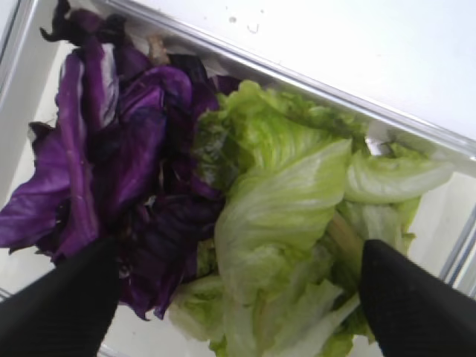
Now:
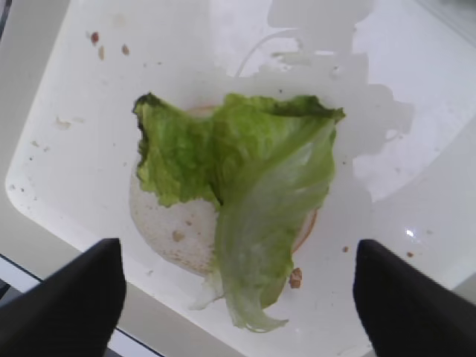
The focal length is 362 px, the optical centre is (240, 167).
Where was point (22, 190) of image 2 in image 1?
out of view
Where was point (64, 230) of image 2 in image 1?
out of view
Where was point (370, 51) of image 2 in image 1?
out of view
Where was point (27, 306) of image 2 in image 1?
on the gripper
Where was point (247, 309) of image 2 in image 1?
out of view
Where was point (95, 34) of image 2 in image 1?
out of view
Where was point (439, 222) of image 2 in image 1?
out of view
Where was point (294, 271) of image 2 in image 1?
out of view
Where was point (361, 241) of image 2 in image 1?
on the gripper
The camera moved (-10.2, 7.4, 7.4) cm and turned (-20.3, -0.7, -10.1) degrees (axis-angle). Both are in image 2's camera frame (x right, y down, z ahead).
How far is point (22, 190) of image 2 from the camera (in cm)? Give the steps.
Match in image 1: out of view, so can't triangulate
Depth by eye ≈ 21.5 cm
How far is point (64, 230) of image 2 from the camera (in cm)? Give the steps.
Match in image 1: out of view, so can't triangulate
Depth by eye ≈ 22.1 cm
